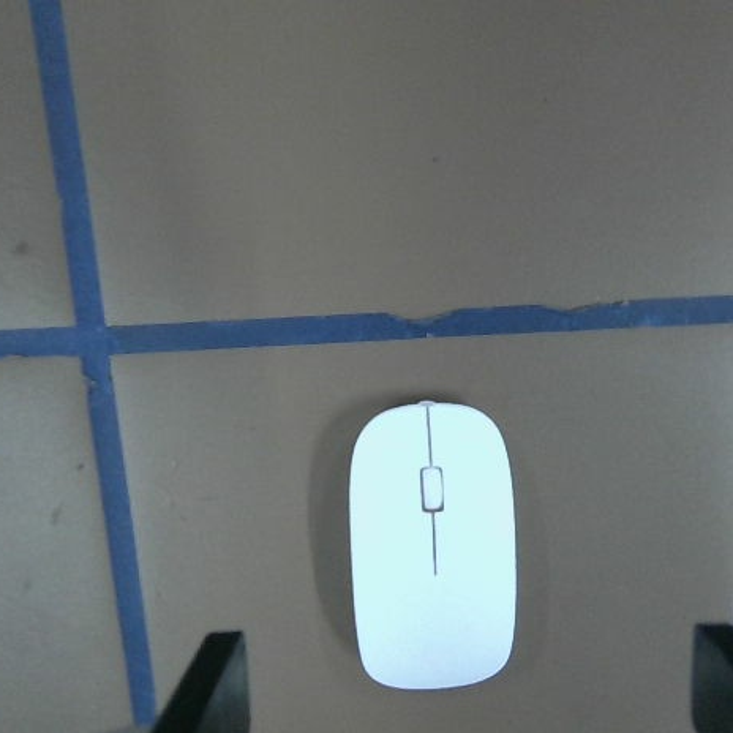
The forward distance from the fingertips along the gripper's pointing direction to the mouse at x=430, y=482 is 8.9 cm.
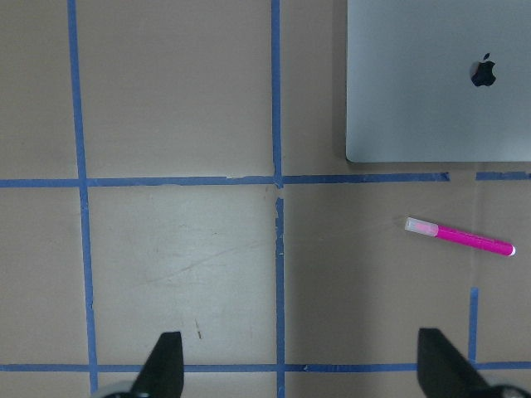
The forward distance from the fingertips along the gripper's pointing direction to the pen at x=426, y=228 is 30.5 cm.
